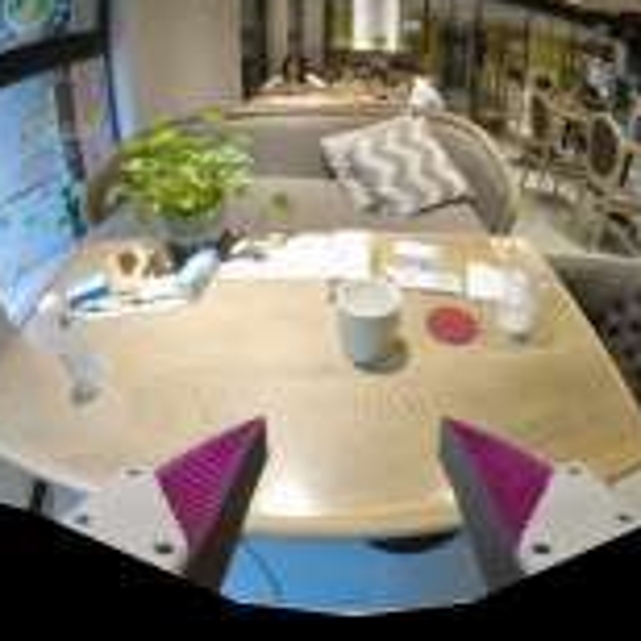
Q: Give the pixel coordinates of the mug. It may not be in the frame, in which case answer 'NOT_FOUND'.
A: (368, 318)
Q: Tell me the distance from the viewpoint to pixel (476, 6). Tell me briefly.
A: Approximately 3.83 meters.
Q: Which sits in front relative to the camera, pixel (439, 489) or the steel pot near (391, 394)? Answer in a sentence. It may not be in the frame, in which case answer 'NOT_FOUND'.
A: NOT_FOUND
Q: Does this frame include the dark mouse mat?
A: no
Q: What depth would a depth sensor at the camera report for pixel (322, 301)? Answer in a sentence.
A: It's 0.63 meters away.
